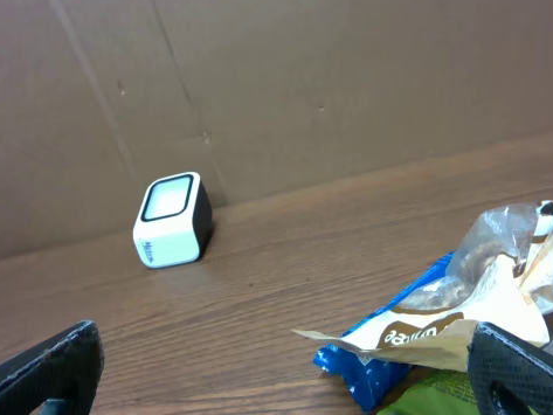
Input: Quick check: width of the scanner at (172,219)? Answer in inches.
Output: approximately 4.6 inches
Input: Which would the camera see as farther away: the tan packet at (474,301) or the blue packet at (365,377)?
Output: the blue packet
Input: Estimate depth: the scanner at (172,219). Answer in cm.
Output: approximately 51.2 centimeters
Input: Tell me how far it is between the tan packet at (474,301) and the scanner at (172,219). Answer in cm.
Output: approximately 40.1 centimeters
